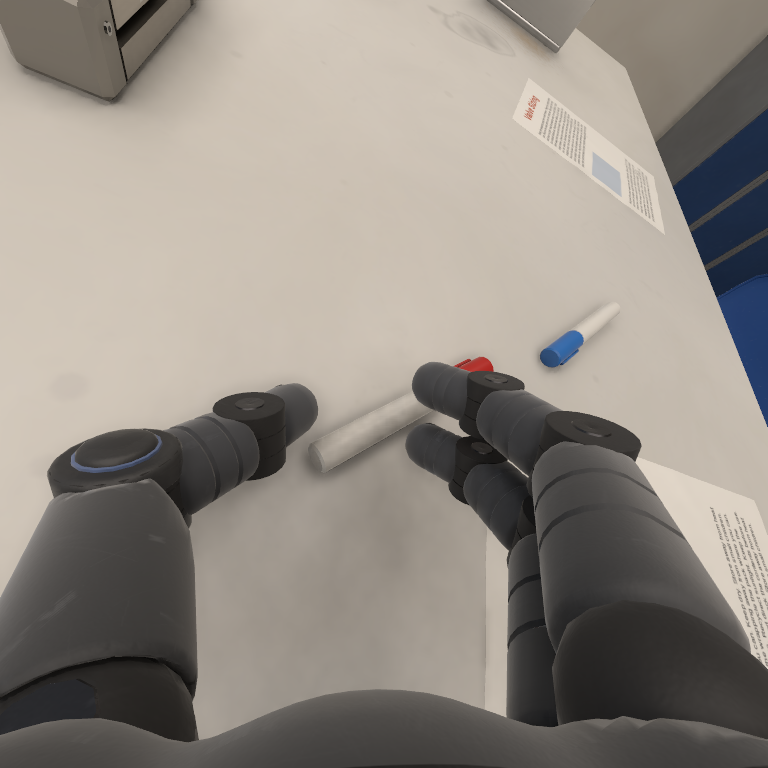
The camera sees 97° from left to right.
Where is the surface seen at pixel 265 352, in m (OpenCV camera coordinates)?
(-0.066, -0.017, 0.186)

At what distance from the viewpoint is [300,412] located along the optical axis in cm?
13.4

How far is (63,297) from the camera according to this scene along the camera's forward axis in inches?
6.25

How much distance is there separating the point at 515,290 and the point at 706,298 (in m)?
0.384

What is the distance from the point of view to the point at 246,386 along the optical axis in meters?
0.175

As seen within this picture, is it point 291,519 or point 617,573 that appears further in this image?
point 291,519

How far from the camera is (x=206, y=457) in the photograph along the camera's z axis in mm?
96

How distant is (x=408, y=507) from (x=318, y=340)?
10.9 cm

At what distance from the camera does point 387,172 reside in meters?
0.304

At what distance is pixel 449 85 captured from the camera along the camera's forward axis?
0.442 m

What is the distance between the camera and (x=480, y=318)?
26.9 cm

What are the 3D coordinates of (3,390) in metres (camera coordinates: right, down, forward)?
(-0.154, 0.003, 0.136)

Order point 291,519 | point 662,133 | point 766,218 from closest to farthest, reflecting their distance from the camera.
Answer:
point 291,519
point 766,218
point 662,133

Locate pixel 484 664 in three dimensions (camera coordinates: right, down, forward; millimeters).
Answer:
(49, 136, 163)

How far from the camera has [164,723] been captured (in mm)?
42

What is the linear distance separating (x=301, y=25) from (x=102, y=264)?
37.2 cm

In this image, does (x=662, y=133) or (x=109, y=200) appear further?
(x=662, y=133)

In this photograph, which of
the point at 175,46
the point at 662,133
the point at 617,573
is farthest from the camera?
the point at 662,133

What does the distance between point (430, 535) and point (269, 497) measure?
0.282 feet

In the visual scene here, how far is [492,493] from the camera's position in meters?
0.118

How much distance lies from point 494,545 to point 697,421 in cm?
28.9

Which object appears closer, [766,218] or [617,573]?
[617,573]

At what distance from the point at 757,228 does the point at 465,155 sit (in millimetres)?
2372
